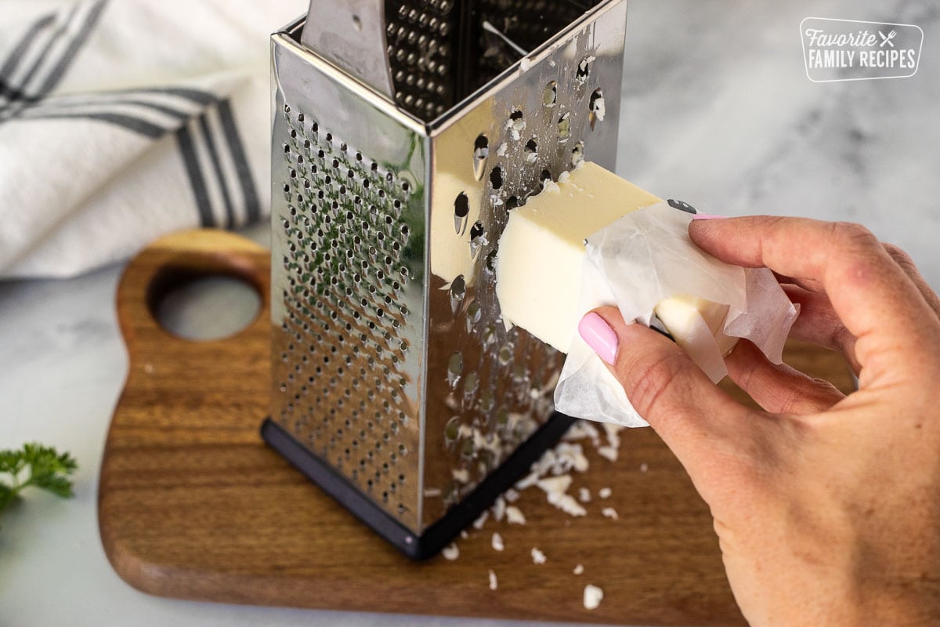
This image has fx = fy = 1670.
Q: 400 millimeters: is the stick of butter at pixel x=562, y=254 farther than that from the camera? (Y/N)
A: Y
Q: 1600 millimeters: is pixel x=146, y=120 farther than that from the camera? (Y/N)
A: N
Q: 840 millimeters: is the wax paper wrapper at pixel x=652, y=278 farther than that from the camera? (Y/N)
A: N
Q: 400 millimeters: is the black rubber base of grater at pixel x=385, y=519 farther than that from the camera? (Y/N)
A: Y
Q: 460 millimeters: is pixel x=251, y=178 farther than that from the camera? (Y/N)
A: Y
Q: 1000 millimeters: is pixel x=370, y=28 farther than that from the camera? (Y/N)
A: N
